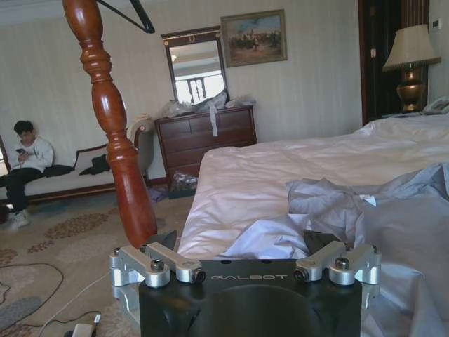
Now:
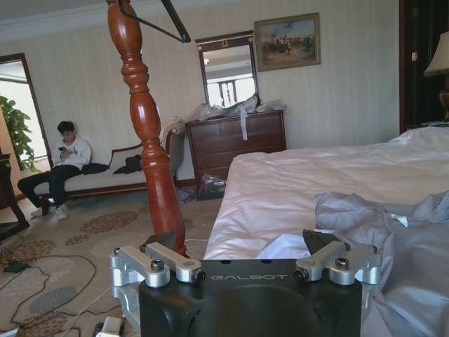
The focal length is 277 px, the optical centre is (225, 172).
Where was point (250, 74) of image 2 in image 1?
[218, 71]
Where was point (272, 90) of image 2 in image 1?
[241, 86]
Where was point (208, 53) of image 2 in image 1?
[175, 48]
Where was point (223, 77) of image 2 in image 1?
[191, 74]
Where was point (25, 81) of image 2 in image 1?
out of view
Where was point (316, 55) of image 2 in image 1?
[283, 51]
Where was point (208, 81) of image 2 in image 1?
[177, 78]
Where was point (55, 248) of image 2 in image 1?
[16, 256]
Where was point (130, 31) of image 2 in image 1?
[89, 15]
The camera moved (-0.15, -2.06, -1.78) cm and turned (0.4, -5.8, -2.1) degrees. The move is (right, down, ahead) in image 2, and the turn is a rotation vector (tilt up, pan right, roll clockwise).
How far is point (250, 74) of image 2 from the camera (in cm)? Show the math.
Match in image 1: (218, 71)
Lens distortion: small
Corrected for the turn = (218, 71) rotated by (-0.4, 5.8, 2.1) degrees = (250, 73)
Parallax in y = 73 - 74 = -1 px, too small to triangulate
Depth ~ 362.1 cm
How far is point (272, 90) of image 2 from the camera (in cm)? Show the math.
Match in image 1: (241, 86)
Lens distortion: small
Corrected for the turn = (241, 86) rotated by (-0.4, 5.8, 2.1) degrees = (272, 88)
Parallax in y = 88 - 90 = -2 px, too small to triangulate
Depth ~ 368.8 cm
